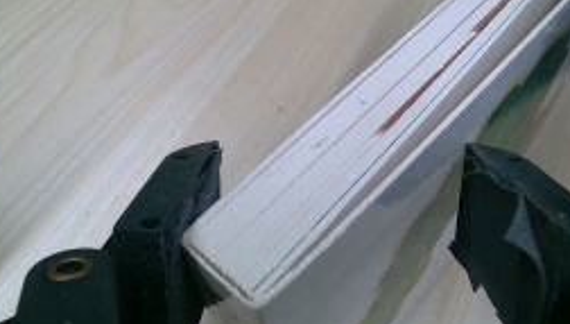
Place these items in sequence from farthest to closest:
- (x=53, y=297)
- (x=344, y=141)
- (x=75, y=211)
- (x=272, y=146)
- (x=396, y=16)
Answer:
(x=396, y=16), (x=272, y=146), (x=75, y=211), (x=344, y=141), (x=53, y=297)

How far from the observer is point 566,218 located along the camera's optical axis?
70mm

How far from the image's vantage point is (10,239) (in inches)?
7.84

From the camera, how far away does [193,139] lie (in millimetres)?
233

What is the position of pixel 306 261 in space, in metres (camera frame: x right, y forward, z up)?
(0.003, 0.075, -0.015)

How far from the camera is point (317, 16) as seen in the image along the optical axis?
0.944 feet

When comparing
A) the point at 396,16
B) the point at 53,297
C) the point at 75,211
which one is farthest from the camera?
the point at 396,16

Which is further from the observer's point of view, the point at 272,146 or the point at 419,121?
the point at 272,146

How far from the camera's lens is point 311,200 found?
0.259ft

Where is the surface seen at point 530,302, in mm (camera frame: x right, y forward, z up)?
(38, 75, -22)

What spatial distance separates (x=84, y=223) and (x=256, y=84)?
106 millimetres

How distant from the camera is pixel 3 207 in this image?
207 mm

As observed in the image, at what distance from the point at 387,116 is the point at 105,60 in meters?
0.21

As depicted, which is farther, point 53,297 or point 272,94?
point 272,94

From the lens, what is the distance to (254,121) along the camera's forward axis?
24.2 cm

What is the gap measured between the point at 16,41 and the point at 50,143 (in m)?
0.07

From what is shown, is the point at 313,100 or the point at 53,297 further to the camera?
the point at 313,100

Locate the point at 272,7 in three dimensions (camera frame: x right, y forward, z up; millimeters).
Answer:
(-7, 288, 91)

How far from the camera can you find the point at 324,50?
0.27m

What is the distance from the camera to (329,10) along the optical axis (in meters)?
0.29
